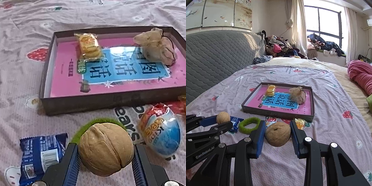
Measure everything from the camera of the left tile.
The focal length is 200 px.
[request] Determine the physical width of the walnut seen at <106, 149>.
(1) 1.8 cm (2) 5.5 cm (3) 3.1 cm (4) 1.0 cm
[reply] 3
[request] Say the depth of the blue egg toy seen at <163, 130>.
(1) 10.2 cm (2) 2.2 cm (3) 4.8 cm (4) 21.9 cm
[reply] 4
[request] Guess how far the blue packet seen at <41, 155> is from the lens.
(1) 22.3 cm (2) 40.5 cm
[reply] 1
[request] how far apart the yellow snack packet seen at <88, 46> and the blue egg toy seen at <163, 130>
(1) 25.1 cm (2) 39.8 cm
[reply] 1
